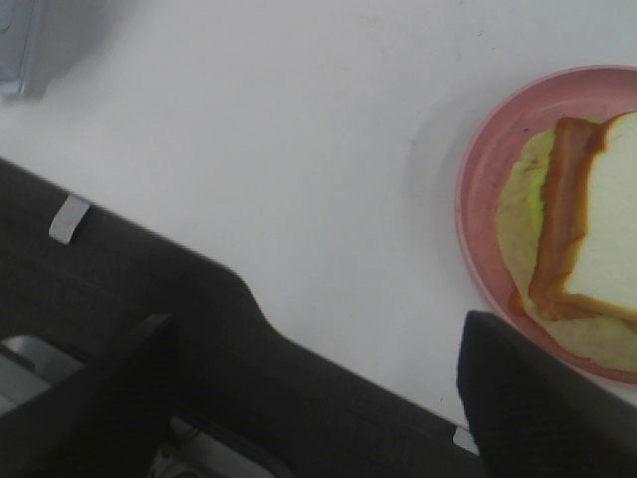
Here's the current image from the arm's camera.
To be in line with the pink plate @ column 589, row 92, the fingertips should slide 19.5 centimeters to the right.
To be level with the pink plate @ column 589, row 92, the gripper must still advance 25.5 centimeters.
